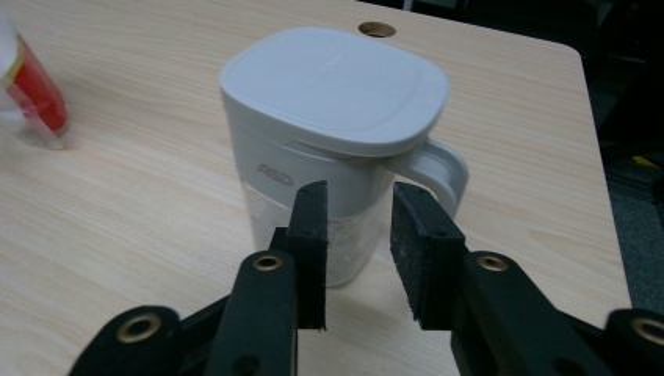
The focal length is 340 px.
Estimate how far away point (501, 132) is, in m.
0.308
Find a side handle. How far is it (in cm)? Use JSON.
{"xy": [440, 173], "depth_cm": 13.7}
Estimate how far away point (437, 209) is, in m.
0.087
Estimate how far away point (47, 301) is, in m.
0.185
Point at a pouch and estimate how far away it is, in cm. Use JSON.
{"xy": [32, 86], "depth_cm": 23.3}
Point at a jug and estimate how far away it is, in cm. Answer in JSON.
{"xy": [329, 110], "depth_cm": 12.3}
